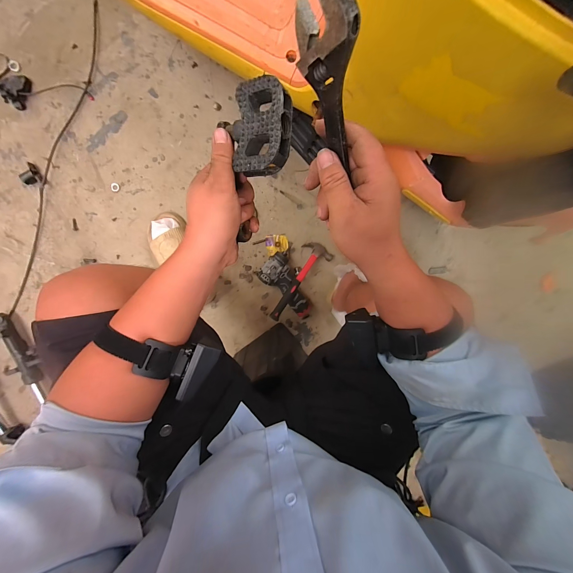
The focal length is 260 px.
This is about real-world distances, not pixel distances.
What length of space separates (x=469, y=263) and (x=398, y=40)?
3.189 ft

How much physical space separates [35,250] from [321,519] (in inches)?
40.08

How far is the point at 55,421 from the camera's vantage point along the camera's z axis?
24.0 centimetres

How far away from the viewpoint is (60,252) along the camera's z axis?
2.628ft

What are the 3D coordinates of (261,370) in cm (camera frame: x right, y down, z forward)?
(-6.0, 20.6, 64.7)

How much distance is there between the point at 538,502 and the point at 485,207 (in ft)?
1.614

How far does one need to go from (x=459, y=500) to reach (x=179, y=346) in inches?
12.06

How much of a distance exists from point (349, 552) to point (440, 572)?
0.059 meters

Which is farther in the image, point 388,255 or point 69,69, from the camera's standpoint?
point 69,69

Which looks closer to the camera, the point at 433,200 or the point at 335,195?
the point at 335,195

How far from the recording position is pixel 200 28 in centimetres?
51.2

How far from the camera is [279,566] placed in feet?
0.578

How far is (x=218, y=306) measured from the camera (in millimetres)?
877

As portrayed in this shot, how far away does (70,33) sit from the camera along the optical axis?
0.738 metres

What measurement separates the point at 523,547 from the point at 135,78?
1.153m

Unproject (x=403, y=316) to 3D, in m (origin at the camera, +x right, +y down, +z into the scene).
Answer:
(0.124, 0.033, 0.282)

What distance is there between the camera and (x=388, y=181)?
0.225 m

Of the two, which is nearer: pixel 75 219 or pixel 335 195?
pixel 335 195

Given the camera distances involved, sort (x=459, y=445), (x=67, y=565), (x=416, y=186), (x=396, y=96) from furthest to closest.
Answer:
(x=416, y=186)
(x=396, y=96)
(x=459, y=445)
(x=67, y=565)

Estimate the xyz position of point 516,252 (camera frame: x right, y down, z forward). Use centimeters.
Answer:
(91.3, -13.7, 104.8)

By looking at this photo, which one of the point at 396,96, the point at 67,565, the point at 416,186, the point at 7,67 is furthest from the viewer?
the point at 7,67

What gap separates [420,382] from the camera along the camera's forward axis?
28.9 cm

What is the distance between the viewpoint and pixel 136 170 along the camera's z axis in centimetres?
79.6
